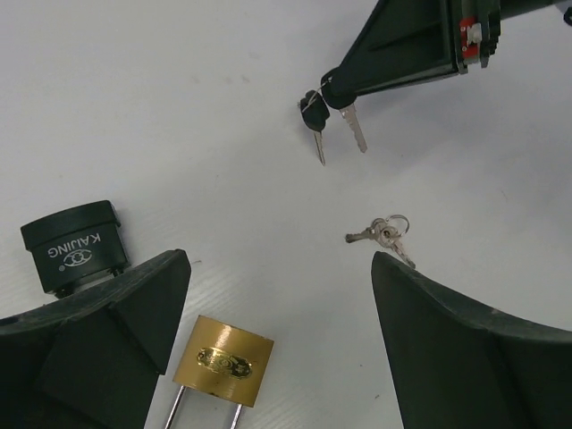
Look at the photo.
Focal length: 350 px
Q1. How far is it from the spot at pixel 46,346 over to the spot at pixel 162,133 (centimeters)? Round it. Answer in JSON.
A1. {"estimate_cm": 26}

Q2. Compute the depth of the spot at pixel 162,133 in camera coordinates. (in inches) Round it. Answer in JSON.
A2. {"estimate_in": 12}

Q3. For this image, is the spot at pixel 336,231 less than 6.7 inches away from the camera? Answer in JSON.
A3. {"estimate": false}

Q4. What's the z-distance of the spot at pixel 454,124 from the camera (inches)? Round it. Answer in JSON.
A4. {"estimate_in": 15}

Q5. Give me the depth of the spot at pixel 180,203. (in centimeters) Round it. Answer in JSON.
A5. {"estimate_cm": 28}

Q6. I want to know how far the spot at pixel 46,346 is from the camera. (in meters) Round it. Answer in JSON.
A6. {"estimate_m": 0.07}

